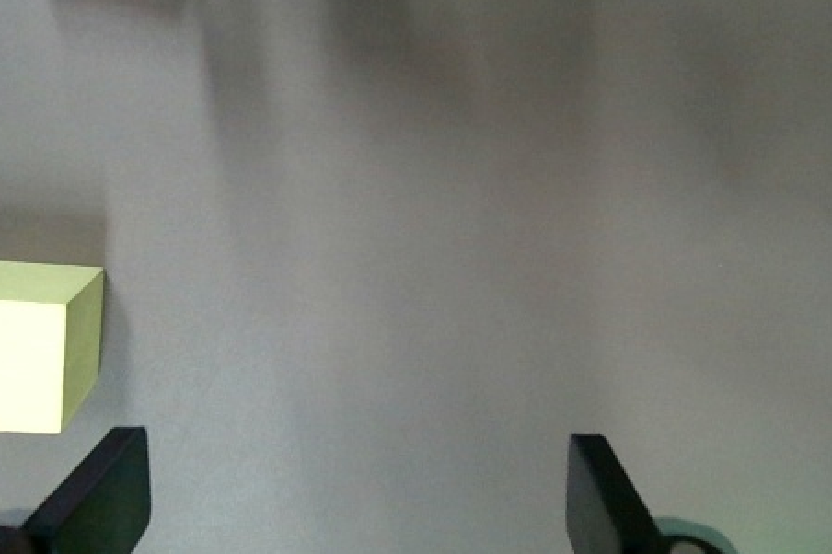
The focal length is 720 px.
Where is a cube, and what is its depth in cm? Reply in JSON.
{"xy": [8, 330], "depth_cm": 30.2}
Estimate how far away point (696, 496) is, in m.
0.447
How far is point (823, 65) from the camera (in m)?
0.412
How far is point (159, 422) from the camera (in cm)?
38.4
